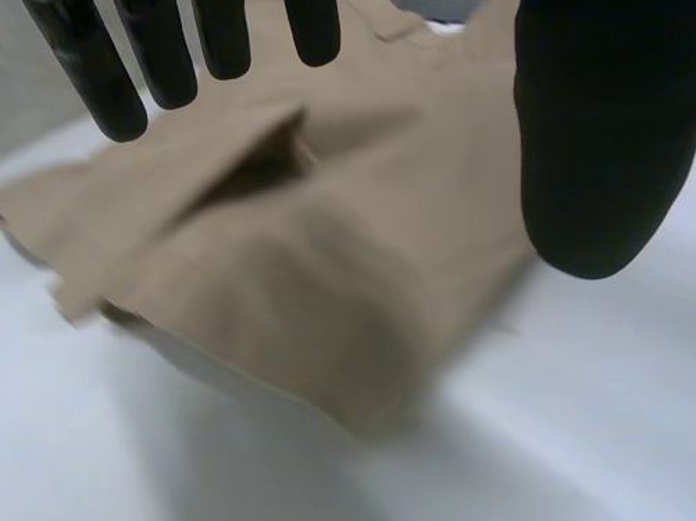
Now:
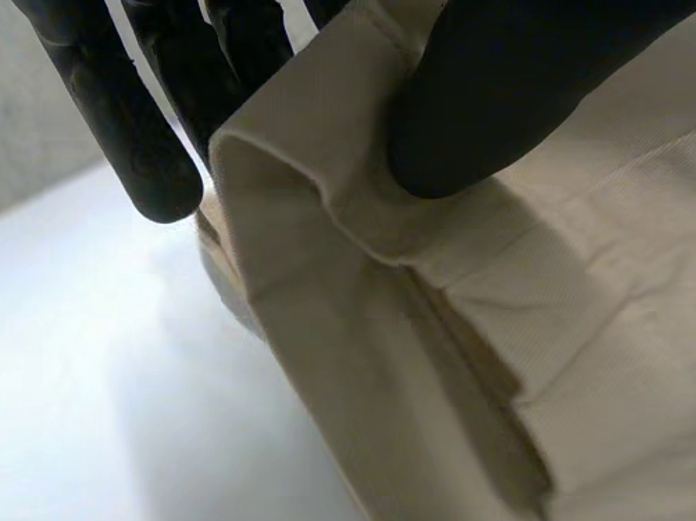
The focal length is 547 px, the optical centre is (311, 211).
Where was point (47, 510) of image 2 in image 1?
out of view
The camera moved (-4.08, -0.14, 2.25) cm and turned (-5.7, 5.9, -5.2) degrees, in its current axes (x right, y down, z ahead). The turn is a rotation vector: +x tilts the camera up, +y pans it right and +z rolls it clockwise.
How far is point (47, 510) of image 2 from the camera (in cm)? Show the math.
Same point in image 1: out of view, so can't triangulate
Estimated depth: about 27.0 cm
